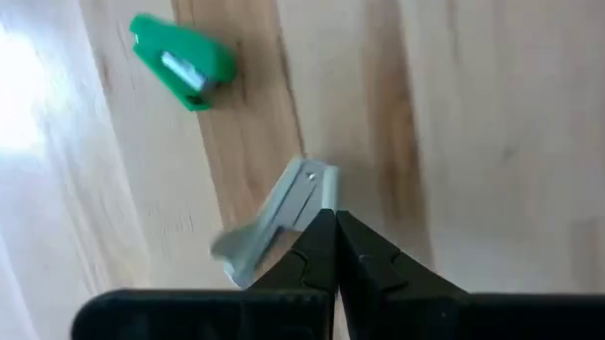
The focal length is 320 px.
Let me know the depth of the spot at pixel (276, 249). about 5.1 inches
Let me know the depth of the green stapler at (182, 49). about 4.5 inches
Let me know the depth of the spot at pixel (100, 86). about 5.6 inches
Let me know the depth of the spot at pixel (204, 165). about 5.4 inches
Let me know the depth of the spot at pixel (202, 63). about 4.6 inches
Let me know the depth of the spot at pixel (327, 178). about 4.9 inches
